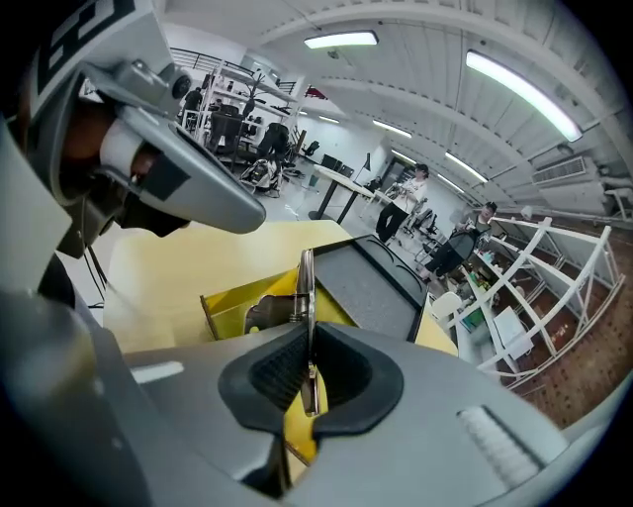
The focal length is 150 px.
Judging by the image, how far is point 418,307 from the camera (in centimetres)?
117.9

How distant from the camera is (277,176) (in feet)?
29.904

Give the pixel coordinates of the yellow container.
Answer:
(242, 297)

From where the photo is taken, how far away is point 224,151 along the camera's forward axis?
836.4 cm
